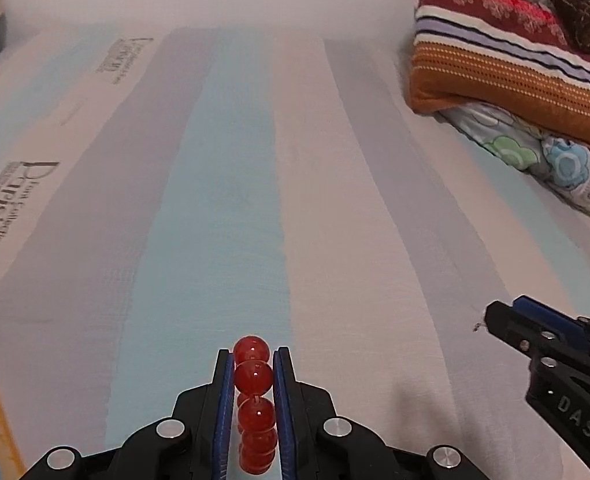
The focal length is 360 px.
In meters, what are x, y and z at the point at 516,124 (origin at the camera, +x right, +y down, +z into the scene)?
(0.527, -0.282, 0.690)

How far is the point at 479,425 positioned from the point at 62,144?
2.186ft

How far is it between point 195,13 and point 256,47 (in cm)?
25.9

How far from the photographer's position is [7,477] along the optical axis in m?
0.132

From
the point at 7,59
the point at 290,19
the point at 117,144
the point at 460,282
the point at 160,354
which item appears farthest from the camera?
the point at 290,19

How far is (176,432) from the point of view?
65mm

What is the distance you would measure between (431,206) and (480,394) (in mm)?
292

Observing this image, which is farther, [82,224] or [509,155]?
[509,155]

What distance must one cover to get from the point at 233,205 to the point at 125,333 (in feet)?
0.672

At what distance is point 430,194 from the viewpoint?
531 mm

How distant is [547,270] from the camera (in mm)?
462

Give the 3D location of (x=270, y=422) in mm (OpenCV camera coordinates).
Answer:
(-7, 58, 104)

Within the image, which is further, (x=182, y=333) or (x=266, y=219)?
(x=266, y=219)

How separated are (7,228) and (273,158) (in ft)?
1.229

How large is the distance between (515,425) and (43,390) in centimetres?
43.6

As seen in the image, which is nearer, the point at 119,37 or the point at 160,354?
the point at 160,354

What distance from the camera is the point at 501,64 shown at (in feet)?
2.044

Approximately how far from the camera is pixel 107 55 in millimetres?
727

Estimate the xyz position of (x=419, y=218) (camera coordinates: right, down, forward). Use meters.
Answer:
(0.174, -0.033, 0.474)

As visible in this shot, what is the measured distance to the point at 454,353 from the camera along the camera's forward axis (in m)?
0.320

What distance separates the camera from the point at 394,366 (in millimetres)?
297

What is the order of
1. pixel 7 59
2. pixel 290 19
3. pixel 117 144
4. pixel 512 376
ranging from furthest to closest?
1. pixel 290 19
2. pixel 7 59
3. pixel 117 144
4. pixel 512 376

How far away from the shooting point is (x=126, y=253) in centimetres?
33.1
